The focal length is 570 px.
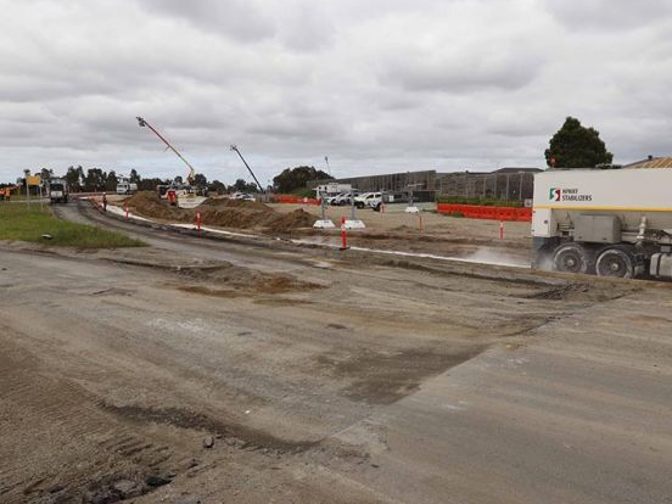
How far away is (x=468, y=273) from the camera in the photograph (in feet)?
53.3

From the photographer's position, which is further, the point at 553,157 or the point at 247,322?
the point at 553,157

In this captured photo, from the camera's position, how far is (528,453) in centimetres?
481

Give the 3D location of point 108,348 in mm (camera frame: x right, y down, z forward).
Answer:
(-3436, 1499, 8759)

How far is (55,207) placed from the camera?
5577cm

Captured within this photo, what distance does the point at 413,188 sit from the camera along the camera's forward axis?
61225mm

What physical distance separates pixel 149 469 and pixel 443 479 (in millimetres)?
2548

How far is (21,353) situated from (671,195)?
561 inches

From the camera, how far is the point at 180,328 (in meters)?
9.98

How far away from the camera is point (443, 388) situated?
6.54 metres

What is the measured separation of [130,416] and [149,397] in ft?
1.85

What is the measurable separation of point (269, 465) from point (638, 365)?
5.14m

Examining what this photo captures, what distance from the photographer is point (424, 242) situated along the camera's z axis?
25048mm

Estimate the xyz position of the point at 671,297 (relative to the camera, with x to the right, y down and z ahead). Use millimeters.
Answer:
(7349, 1002, 11953)

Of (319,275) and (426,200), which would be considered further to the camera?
(426,200)

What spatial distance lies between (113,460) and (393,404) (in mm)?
2850

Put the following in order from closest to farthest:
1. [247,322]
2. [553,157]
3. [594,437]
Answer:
1. [594,437]
2. [247,322]
3. [553,157]

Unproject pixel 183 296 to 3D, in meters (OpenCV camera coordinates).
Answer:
(-3.44, 1.05, 13.09)

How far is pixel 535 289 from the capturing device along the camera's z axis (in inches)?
529

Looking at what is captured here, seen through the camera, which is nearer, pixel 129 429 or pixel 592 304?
pixel 129 429

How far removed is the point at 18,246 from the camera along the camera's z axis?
79.1ft

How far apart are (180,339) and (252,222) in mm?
26553

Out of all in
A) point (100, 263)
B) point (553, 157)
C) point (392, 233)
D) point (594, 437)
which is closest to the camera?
point (594, 437)
